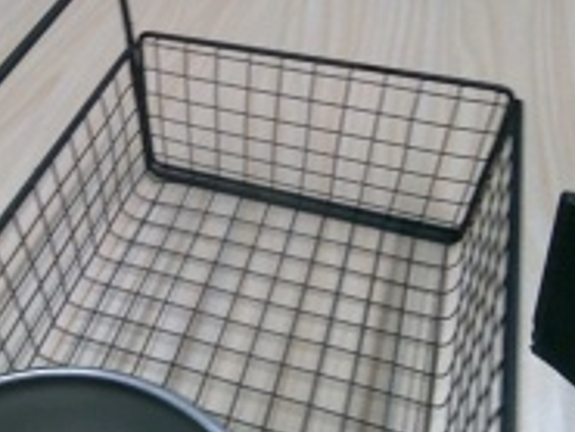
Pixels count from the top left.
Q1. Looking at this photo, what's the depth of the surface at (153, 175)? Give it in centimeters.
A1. 32.2 cm.

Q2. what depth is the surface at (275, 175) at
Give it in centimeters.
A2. 32.9 cm.

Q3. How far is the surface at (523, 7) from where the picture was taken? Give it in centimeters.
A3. 43.6 cm.

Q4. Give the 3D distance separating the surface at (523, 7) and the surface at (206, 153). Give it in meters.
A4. 0.229 m.

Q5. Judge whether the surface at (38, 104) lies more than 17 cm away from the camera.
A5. Yes.

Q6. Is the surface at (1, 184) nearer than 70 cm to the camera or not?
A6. Yes.

